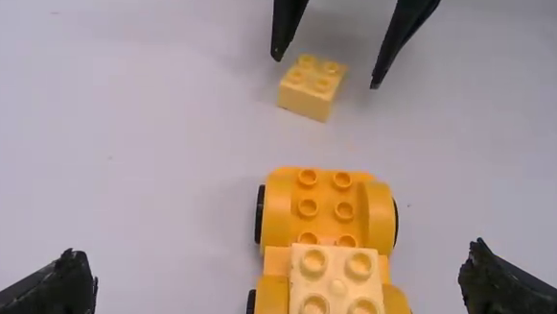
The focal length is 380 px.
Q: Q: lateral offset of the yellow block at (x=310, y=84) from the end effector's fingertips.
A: Close to 2.3 cm to the right.
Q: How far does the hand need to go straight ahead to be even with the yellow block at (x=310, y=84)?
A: About 14.5 cm along the axis.
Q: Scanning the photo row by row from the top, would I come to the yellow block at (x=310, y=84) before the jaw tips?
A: Yes.
